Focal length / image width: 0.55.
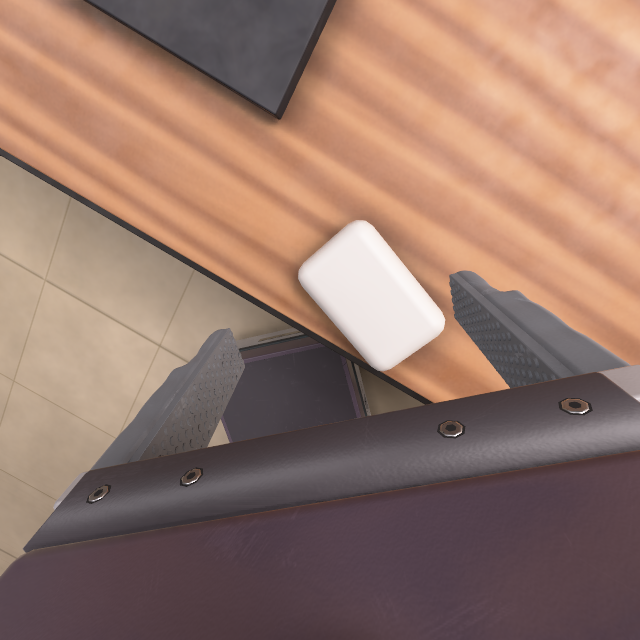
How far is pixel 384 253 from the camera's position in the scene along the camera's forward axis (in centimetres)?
33.5

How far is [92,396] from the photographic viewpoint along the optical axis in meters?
1.366

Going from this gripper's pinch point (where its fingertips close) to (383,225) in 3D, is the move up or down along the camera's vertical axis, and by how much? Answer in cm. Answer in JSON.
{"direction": "up", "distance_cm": 9.4}

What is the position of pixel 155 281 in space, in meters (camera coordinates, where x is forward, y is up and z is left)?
(1.203, 0.127, 0.541)

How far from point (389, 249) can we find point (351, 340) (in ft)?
0.313

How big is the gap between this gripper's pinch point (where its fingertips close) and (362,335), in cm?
17.4

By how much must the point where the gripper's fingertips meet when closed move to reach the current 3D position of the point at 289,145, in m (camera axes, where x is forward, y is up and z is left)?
(0.162, 0.167, 0.039)

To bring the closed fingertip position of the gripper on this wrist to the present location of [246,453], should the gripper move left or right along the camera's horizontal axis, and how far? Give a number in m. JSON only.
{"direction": "left", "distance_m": 0.025}

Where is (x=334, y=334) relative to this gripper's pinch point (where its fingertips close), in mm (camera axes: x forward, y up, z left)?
(210, -14, -5)

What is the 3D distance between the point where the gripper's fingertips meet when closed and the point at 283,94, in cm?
24.0

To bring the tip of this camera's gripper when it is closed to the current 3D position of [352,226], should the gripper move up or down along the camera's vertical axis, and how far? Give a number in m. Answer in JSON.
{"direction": "up", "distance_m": 0.087}

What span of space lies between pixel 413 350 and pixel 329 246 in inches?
5.11

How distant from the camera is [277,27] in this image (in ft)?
0.992

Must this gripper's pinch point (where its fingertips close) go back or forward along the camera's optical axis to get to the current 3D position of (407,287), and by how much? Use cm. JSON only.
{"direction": "forward", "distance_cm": 15.4}

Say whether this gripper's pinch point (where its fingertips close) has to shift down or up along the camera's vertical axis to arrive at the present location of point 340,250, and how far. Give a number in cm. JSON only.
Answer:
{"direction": "up", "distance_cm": 6.6}

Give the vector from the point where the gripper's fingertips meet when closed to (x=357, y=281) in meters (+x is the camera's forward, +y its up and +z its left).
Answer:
(0.156, 0.038, -0.025)

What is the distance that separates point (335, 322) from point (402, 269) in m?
0.082

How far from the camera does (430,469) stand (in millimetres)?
58

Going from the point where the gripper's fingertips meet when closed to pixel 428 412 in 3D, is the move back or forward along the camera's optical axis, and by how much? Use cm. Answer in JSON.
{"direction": "back", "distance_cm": 11.5}

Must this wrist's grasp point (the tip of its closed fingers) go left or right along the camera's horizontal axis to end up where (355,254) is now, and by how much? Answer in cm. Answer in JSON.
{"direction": "right", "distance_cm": 2.2}
